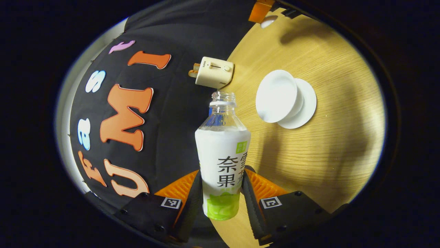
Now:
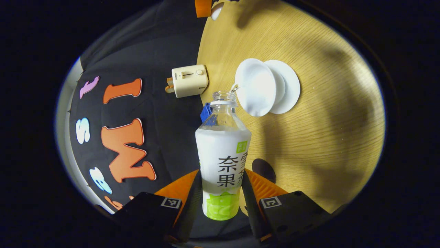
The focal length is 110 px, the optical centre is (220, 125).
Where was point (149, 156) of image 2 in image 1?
[145, 126]
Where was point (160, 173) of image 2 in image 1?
[148, 146]
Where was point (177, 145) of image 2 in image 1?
[175, 127]
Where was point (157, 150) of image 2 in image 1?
[156, 123]
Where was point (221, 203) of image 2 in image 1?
moved
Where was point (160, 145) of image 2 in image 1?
[160, 121]
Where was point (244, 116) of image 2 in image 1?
[252, 121]
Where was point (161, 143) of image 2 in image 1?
[162, 119]
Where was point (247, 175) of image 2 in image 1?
on the gripper
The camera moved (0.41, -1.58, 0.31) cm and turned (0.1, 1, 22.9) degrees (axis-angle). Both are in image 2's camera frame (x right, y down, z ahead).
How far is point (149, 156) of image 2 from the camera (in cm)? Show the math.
In image 1: (145, 126)
Lens distortion: too large to triangulate
Estimated depth ≈ 46.5 cm
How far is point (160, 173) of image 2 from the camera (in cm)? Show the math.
In image 1: (148, 146)
Lens distortion: too large to triangulate
Estimated depth ≈ 46.2 cm
